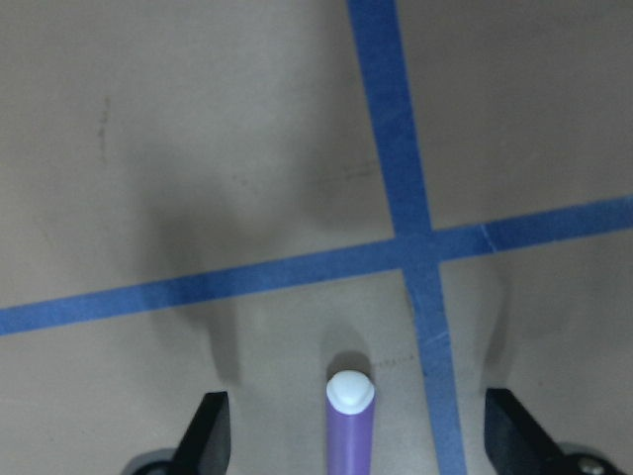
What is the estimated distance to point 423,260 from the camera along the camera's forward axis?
0.129 metres

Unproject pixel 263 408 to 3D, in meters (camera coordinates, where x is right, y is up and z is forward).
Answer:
(-0.020, -0.059, 0.162)

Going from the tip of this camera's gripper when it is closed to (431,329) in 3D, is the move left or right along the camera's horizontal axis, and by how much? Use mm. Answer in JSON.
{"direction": "right", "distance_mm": 22}

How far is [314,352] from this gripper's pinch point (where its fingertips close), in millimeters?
28

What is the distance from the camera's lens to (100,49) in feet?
0.348

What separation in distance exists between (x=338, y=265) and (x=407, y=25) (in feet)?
0.210

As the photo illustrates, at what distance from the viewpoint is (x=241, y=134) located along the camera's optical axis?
0.374 feet

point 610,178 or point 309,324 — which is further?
point 309,324

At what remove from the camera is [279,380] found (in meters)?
0.155

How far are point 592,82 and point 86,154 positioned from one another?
4.89 inches

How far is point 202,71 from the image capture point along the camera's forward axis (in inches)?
4.23

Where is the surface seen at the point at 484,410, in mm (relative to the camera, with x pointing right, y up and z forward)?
(56, -58, 156)

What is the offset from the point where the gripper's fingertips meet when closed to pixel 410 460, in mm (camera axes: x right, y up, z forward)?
(22, -25, 11)

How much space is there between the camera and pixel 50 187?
0.124m

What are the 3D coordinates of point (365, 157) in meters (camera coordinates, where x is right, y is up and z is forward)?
(0.012, 0.020, 0.115)

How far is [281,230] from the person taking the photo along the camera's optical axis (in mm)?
127

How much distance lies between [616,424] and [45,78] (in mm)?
202

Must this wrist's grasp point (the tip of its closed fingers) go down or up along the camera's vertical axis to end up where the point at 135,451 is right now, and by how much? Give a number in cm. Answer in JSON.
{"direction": "down", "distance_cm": 2.5}

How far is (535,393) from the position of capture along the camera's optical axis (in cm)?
15.1

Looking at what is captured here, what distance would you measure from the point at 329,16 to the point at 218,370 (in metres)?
0.113

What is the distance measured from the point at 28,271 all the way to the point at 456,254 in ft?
0.416

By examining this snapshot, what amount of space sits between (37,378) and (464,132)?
0.531 ft

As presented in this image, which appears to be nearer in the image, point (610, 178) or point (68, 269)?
point (610, 178)

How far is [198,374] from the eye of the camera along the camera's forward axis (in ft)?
0.510

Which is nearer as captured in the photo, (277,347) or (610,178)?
(610,178)
